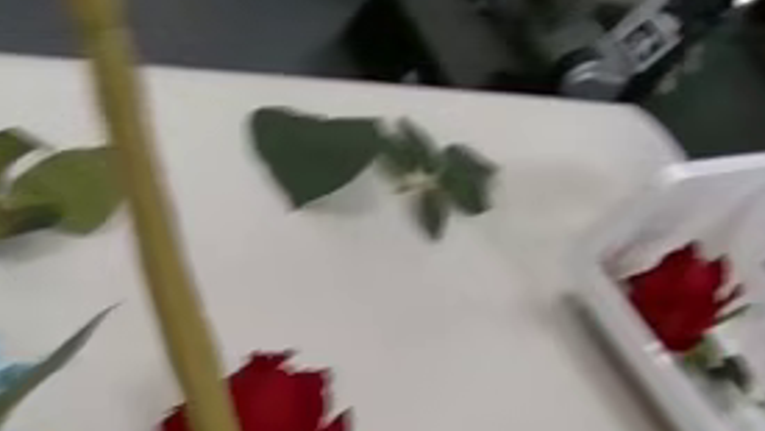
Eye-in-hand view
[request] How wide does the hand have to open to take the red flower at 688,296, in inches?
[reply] Just about 3 in.
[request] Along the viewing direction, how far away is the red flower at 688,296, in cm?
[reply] Roughly 81 cm.
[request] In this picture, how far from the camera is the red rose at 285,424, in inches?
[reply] The camera is 18 in from the red rose at 285,424.
